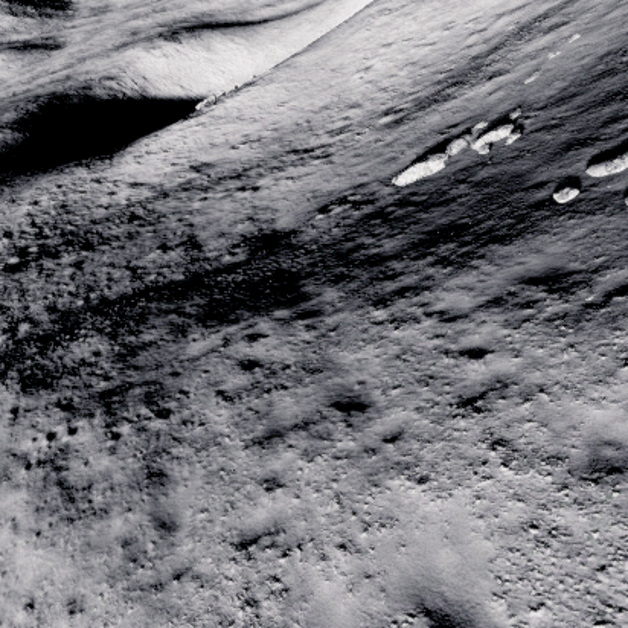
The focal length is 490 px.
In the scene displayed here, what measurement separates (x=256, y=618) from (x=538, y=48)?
24.4m

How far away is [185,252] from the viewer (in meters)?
24.7

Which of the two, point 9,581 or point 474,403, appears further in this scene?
point 9,581

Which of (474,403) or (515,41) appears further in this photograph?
(515,41)

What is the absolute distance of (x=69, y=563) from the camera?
32.4 ft

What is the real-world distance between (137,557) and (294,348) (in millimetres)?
5298

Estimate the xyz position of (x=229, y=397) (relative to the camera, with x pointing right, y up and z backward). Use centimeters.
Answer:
(-197, -196, -1160)

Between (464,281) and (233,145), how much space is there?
1276 inches

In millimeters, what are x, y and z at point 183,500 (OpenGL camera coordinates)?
(-2504, -3621, -9560)

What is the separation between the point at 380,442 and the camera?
7.80 metres

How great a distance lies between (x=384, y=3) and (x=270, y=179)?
26.5 meters

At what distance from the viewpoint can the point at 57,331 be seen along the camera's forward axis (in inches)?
885

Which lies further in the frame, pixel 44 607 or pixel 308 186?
pixel 308 186

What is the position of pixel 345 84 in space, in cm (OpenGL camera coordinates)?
(242, 1719, -3671)

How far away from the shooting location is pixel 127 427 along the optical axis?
42.9 feet

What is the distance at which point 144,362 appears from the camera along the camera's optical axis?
16088mm

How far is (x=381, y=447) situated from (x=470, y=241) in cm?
577

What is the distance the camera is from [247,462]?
931 centimetres

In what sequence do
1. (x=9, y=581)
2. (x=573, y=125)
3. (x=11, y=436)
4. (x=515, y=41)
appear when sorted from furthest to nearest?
1. (x=515, y=41)
2. (x=11, y=436)
3. (x=573, y=125)
4. (x=9, y=581)

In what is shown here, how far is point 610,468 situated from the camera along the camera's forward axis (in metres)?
5.44

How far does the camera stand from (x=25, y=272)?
1260 inches

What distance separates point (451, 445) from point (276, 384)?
4871mm

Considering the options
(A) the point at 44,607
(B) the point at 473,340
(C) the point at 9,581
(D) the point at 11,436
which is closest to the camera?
(B) the point at 473,340
